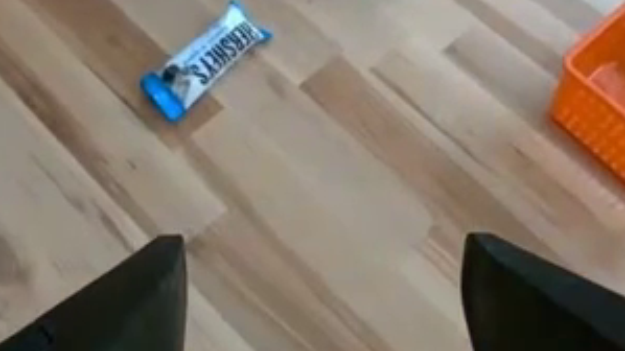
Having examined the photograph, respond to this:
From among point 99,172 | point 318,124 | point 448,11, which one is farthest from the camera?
point 448,11

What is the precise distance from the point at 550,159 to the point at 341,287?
0.158 m

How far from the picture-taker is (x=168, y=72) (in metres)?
0.401

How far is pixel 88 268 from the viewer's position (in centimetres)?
35.9

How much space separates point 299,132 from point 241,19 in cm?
8.3

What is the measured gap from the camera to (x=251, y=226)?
0.383m

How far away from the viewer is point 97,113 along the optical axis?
0.399 metres

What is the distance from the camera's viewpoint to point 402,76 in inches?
17.38

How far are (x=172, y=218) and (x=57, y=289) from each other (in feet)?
0.234

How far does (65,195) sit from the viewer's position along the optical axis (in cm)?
37.4

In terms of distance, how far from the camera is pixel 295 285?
1.217ft

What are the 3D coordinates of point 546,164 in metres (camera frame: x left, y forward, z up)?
(-0.143, 0.427, 0.008)

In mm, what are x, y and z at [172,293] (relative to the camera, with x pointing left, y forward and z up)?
(19, 89, -15)

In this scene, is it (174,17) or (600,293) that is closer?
(600,293)

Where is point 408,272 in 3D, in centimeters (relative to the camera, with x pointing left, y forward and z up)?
(-5.3, 38.3, -5.3)

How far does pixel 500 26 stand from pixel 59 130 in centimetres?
29.9

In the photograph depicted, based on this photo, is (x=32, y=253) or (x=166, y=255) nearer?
(x=166, y=255)

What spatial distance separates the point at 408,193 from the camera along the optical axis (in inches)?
15.94

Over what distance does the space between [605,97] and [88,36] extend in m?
0.310

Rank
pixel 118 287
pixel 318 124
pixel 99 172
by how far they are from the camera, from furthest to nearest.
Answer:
pixel 318 124, pixel 99 172, pixel 118 287

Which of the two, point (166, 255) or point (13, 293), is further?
point (13, 293)

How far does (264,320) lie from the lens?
1.184 ft

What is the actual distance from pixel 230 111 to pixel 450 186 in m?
0.139
